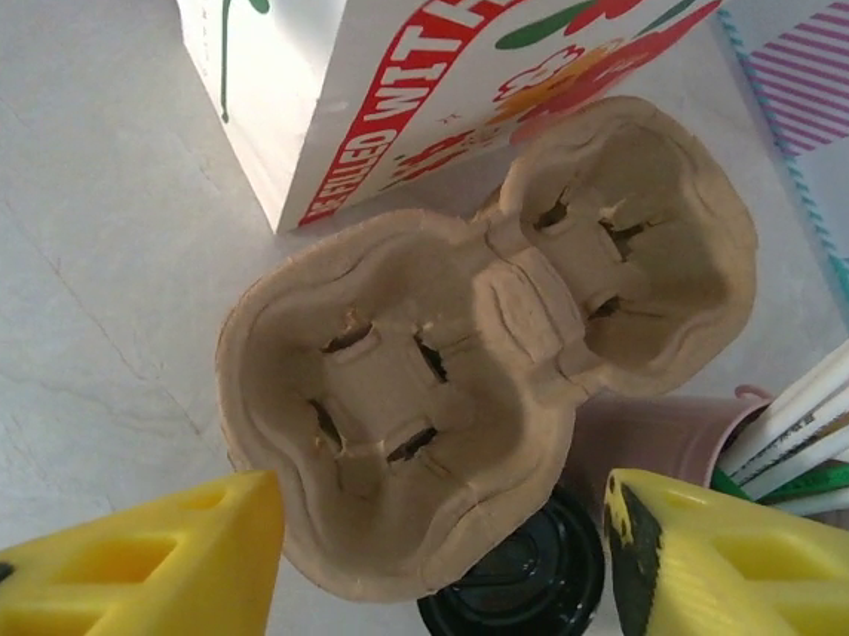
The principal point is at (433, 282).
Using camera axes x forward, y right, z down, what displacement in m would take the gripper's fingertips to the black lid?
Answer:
(0.190, 0.049, 0.112)
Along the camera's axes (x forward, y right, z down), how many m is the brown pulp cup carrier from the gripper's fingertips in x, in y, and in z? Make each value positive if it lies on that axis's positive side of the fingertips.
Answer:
(0.130, -0.012, -0.002)
